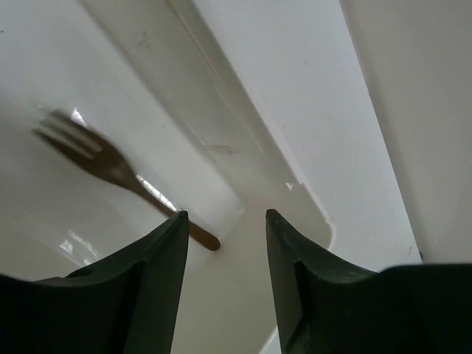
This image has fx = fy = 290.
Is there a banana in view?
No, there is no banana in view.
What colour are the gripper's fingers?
The gripper's fingers are black.
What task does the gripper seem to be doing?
It seems to be picking up a fork from a pale container or placing it there.
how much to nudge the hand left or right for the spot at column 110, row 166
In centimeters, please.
7.8 centimeters to the left
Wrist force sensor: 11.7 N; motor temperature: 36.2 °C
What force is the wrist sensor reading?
The wrist force sensor reads 11.7 N.
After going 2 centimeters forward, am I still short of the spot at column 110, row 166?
yes
